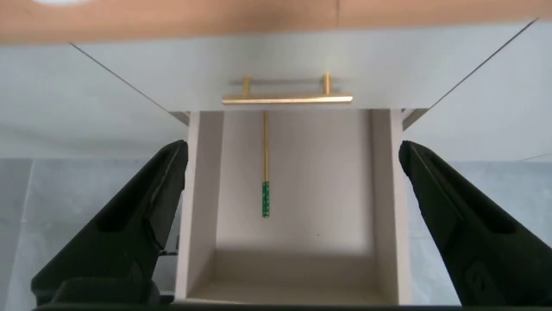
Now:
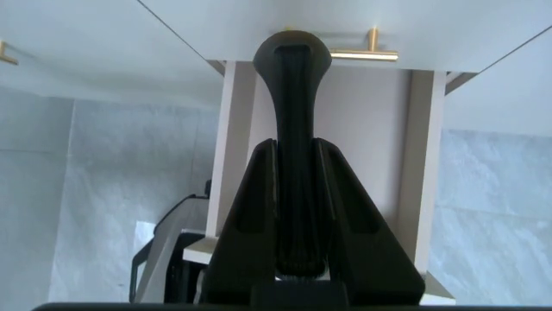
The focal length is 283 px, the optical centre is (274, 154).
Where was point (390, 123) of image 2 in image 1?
[357, 161]
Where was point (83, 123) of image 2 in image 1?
[41, 183]
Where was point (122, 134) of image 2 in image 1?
[86, 192]
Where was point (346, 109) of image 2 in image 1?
[313, 150]
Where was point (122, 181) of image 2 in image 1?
hidden
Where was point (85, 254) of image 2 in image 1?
out of view
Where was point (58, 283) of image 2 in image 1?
out of view
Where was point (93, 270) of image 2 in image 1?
out of view
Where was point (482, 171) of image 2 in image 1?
hidden
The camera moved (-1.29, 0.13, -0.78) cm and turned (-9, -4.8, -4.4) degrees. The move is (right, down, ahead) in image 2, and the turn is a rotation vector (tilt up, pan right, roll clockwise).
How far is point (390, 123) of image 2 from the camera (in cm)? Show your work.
In image 1: (357, 161)
Lens distortion: small
With the camera's turn undone = (357, 161) rotated by (9, 4.8, 4.4) degrees = (385, 123)
Parallax in x = 385 - 390 = -5 px, too small to triangulate
Estimated depth ≈ 53.0 cm
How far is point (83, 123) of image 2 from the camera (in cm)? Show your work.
In image 1: (41, 183)
Lens distortion: small
With the camera's turn undone = (41, 183) rotated by (9, 4.8, 4.4) degrees = (78, 122)
Parallax in x = 78 - 83 = -5 px, too small to triangulate
Estimated depth ≈ 108.4 cm
